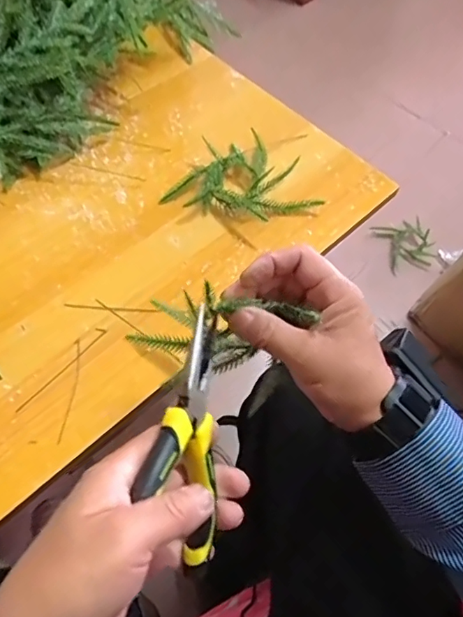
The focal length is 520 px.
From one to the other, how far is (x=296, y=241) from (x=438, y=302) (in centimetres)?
52.9

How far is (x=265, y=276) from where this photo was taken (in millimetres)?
348

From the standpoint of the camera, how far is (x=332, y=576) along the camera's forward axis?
0.440 meters

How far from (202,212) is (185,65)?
23.9 centimetres

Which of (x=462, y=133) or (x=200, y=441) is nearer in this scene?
(x=200, y=441)

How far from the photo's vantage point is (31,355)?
1.422 feet

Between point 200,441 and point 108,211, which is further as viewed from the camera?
point 108,211

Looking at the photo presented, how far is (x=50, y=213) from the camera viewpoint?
20.00 inches

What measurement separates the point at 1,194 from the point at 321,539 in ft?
1.459

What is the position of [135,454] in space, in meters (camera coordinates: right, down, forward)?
(-0.053, 0.081, 0.286)

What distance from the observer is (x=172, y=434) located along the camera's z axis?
0.958 ft

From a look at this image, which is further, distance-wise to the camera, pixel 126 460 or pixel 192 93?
pixel 192 93

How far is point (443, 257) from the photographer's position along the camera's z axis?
3.619 feet

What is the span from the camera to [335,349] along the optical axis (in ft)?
1.071

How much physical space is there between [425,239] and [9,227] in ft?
2.885

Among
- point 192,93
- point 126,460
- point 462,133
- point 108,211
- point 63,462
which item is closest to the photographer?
point 126,460

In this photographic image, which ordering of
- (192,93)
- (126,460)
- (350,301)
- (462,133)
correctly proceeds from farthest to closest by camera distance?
(462,133), (192,93), (350,301), (126,460)

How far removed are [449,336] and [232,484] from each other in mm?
748

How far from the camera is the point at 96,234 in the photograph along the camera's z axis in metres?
0.501

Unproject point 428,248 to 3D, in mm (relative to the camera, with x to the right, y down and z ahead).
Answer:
(418, -128, 1105)

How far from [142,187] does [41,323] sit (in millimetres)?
178

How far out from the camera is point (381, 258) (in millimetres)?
1127

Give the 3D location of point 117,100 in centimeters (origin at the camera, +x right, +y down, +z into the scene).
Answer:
(-13.1, -23.9, 60.1)
